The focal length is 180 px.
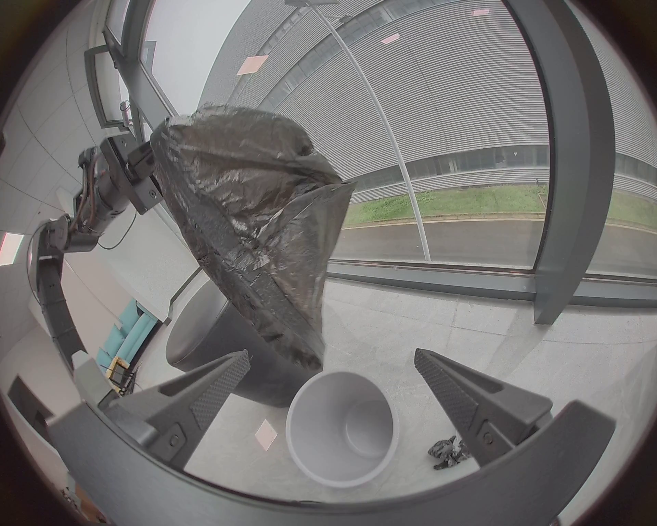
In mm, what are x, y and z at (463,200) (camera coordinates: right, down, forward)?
(370, -174, 396)

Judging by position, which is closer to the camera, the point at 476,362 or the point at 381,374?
the point at 476,362

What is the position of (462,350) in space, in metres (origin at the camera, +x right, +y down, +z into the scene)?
(0.370, 0.235, 0.389)

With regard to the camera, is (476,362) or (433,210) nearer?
(476,362)

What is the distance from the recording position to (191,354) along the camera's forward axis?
0.948ft

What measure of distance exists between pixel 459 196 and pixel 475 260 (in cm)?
22.8

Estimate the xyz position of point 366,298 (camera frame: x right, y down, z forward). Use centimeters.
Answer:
(15.8, 13.6, 70.5)

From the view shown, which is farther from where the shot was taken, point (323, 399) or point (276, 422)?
point (276, 422)

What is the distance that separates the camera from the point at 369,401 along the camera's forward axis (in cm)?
40.2

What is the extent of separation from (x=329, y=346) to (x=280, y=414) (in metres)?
0.318

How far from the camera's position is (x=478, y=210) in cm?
38.4

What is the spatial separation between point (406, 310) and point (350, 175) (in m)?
0.486

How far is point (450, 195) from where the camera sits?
0.417 meters

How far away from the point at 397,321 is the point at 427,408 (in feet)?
0.930

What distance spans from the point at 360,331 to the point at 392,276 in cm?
23.6

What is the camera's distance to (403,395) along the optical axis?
407 millimetres

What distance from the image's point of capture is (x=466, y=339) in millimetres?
399

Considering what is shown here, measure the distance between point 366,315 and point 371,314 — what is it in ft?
0.059

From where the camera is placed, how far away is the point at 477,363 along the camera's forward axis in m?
0.341

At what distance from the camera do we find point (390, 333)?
1.806 feet

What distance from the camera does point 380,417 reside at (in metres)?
0.363
